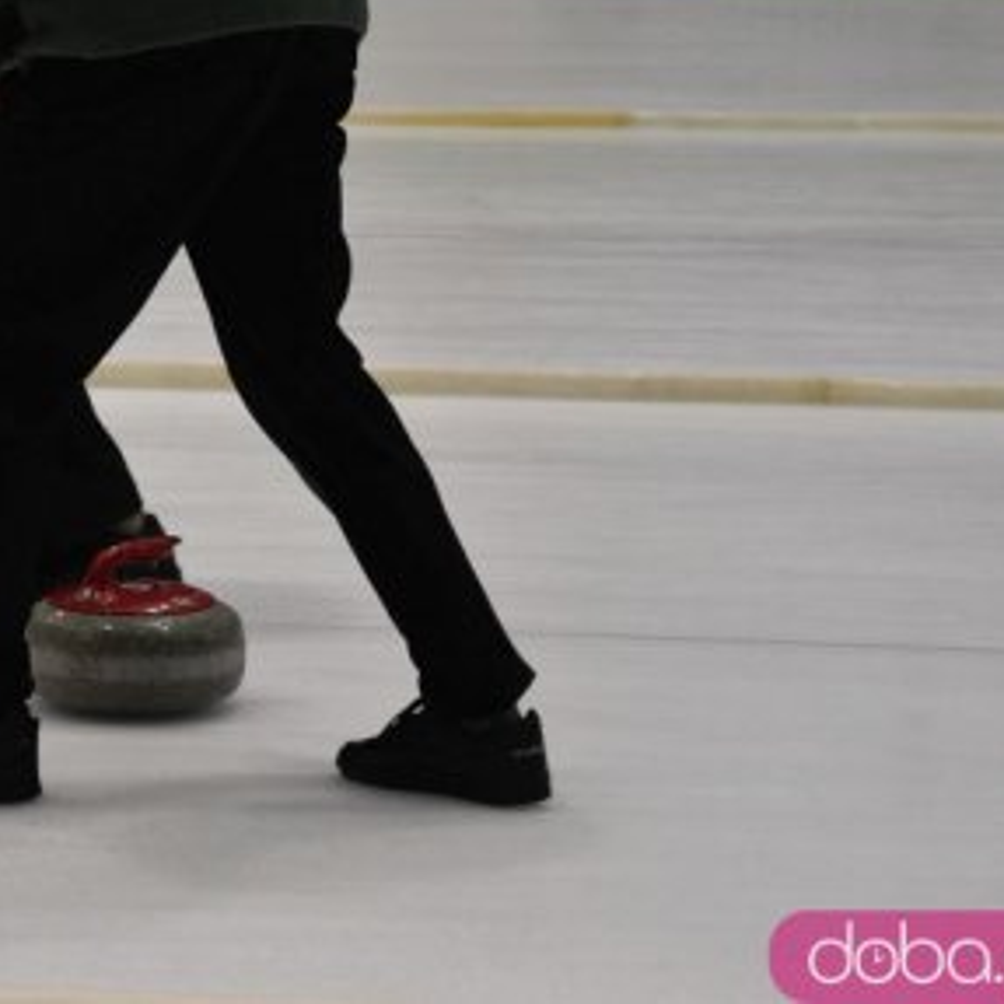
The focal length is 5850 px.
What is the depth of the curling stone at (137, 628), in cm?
578.2
